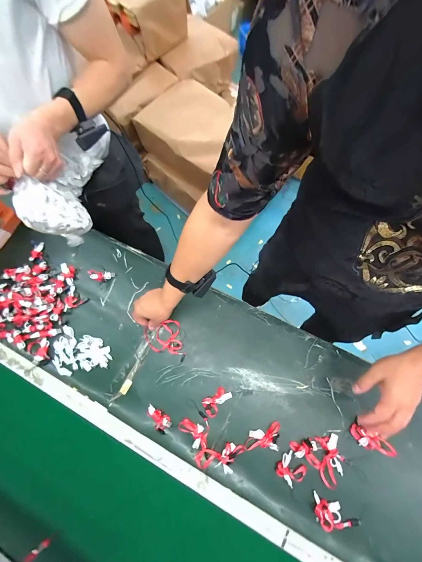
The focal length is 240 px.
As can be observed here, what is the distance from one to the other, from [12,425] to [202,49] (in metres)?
1.639

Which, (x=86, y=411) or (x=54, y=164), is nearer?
(x=54, y=164)

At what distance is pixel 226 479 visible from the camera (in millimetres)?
522

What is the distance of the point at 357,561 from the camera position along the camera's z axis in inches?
18.17

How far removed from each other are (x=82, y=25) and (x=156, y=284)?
54.4cm

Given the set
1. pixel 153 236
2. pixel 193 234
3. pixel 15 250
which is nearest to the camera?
pixel 193 234

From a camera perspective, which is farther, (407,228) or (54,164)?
(54,164)

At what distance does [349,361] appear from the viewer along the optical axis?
595 mm

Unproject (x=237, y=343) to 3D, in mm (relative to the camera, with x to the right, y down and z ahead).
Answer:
(70, 168, 625)

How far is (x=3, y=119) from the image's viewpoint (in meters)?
0.548

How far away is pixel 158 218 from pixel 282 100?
1.467 metres

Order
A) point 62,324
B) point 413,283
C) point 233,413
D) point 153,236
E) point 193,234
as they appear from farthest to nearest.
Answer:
point 153,236 > point 62,324 > point 233,413 > point 193,234 > point 413,283

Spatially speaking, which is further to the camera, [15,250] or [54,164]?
[15,250]

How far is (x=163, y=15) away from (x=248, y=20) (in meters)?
1.506

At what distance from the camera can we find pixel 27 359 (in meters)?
0.627

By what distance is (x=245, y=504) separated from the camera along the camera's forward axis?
0.508m

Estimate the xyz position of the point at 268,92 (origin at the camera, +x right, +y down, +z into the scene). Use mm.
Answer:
(52, -166, 221)

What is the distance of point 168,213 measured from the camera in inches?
67.34

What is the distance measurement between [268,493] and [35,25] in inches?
38.74

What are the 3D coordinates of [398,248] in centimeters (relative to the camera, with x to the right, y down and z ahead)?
(22.7, -3.7, 29.2)

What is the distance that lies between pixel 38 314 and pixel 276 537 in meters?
0.780

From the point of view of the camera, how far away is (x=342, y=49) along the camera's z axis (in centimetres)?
17.9

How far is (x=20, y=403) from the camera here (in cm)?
66.6
